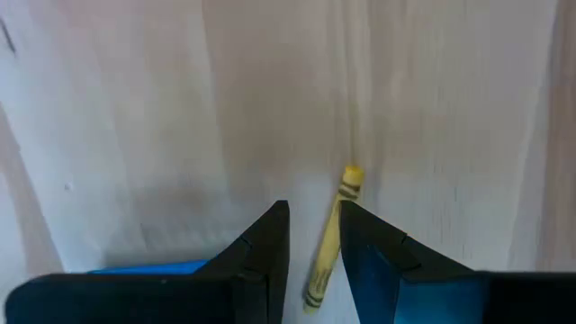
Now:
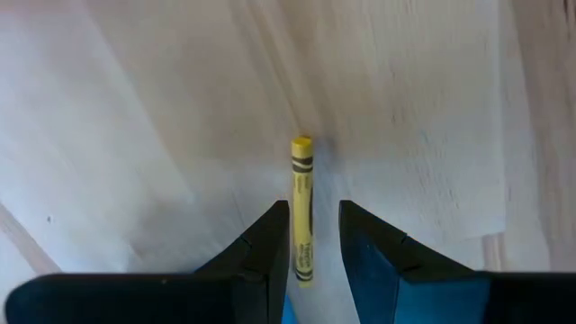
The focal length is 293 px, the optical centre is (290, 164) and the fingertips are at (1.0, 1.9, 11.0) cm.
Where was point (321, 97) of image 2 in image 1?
[380, 133]
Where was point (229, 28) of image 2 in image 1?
[320, 56]
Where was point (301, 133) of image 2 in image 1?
[353, 161]
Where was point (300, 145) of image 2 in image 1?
[353, 172]
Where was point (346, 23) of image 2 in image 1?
[419, 76]
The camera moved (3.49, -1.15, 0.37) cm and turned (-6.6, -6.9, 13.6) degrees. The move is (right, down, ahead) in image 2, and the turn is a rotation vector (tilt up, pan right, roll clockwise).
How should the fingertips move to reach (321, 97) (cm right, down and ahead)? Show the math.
In image 1: (380, 133)
Lens distortion: small
With the camera's turn undone = (380, 133) rotated by (6.6, 6.9, -13.6) degrees = (408, 70)
Parallax in x = 408 - 321 = 87 px
Pixels from centre = 408 - 290 = 118 px
Depth = (focal length * move right - pixels from centre * move ahead) / parallax = (293 * 3.49 - 118 * 0.37) / 87 = (1022.57 - 43.66) / 87 = 978.91 / 87 = 11.3 cm
Right of the camera = (x - centre x) * depth / focal length = (321 - 290) * 11.3 / 293 = 1.2 cm
Down from the camera = (y - centre y) * depth / focal length = (97 - 164) * 11.3 / 293 = -2.6 cm
From the fingertips = (right, down, depth) - fingertips = (1.2, -2.6, 11.3) - (1.0, 1.9, 11.0) = (0.2, -4.5, 0.3) cm
If I closed now, would that point be between the fingertips? no
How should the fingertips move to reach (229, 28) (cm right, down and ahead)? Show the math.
In image 1: (320, 56)
Lens distortion: small
With the camera's turn undone = (320, 56) rotated by (6.6, 6.9, -13.6) degrees = (326, 5)
Parallax in x = 326 - 229 = 97 px
Pixels from centre = 326 - 290 = 36 px
Depth = (focal length * move right - pixels from centre * move ahead) / parallax = (293 * 3.49 - 36 * 0.37) / 97 = (1022.57 - 13.32) / 97 = 1009.25 / 97 = 10.4 cm
Right of the camera = (x - centre x) * depth / focal length = (229 - 290) * 10.4 / 293 = -2.2 cm
Down from the camera = (y - centre y) * depth / focal length = (28 - 164) * 10.4 / 293 = -4.8 cm
From the fingertips = (right, down, depth) - fingertips = (-2.2, -4.8, 10.4) - (1.0, 1.9, 11.0) = (-3.2, -6.7, -0.6) cm
If I closed now, would that point be between the fingertips? no
